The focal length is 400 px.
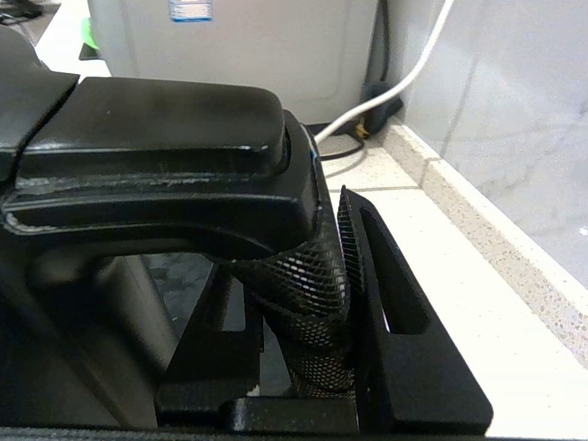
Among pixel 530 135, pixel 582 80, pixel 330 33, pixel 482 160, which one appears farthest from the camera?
pixel 330 33

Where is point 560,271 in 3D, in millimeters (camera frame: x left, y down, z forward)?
(-235, 45, 360)

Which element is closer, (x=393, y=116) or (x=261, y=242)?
(x=261, y=242)

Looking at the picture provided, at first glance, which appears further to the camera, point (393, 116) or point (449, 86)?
point (393, 116)

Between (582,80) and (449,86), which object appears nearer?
(582,80)

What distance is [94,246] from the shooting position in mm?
67

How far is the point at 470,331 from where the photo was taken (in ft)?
1.175

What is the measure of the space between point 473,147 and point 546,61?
0.380 ft

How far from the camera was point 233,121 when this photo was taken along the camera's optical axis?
0.069 metres

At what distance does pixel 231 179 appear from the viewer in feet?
0.214

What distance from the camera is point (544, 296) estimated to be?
364 millimetres

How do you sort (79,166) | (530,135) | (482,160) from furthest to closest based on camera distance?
(482,160) > (530,135) > (79,166)

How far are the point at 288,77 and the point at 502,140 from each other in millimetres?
276

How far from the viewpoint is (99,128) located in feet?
0.209

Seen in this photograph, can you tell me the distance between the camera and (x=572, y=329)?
1.120 ft

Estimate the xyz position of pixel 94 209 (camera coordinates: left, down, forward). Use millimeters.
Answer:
(32, -2, 61)

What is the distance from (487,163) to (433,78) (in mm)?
135

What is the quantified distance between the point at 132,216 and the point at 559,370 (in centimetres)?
38.2

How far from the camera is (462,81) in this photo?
1.479ft

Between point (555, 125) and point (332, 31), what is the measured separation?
0.295 meters

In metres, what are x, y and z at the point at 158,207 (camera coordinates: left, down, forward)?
(0.022, -0.002, 0.062)

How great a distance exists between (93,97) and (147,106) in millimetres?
11

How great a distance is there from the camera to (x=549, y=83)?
0.349 m
